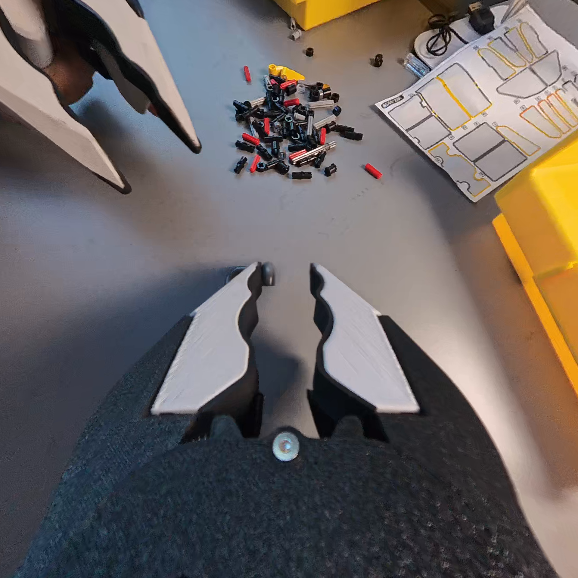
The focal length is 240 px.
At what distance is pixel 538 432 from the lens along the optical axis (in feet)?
0.501

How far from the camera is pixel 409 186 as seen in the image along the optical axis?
8.09 inches

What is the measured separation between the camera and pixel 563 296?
140 mm

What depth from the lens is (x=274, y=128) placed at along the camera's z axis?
21.3 centimetres

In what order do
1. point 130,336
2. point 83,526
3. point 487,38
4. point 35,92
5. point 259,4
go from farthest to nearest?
point 259,4 → point 487,38 → point 130,336 → point 35,92 → point 83,526

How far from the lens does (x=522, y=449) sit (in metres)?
0.149

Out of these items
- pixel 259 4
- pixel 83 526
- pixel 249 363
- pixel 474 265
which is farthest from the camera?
pixel 259 4

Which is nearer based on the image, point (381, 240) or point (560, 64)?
point (381, 240)

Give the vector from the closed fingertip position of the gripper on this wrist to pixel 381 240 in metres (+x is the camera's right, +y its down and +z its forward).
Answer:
(0.072, -0.024, 0.037)

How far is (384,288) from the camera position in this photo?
0.582ft

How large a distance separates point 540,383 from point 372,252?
140 mm

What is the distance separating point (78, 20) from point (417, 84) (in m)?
0.264

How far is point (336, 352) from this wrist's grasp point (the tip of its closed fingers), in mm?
83

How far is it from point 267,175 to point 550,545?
297 millimetres

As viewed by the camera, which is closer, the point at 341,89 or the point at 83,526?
the point at 83,526

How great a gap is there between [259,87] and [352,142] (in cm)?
10.6

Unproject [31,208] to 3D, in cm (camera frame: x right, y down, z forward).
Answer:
(-19.5, -6.1, 18.4)

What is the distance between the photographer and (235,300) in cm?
10.2

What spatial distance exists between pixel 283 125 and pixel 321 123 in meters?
0.035

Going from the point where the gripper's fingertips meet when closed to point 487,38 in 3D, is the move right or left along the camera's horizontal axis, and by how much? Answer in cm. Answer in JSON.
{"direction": "right", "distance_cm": 19.2}

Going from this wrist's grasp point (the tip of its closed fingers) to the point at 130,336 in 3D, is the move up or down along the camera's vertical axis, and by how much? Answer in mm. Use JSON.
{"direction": "down", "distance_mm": 46}

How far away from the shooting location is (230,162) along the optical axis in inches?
8.07

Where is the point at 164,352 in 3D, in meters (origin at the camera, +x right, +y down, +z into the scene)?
(-0.040, 0.021, 0.078)

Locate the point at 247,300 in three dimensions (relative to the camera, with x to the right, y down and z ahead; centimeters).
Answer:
(-1.8, 0.5, 10.2)

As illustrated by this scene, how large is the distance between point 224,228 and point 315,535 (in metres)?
0.179

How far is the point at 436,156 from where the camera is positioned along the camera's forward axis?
0.706 ft

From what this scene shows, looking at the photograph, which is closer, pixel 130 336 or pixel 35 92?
pixel 35 92
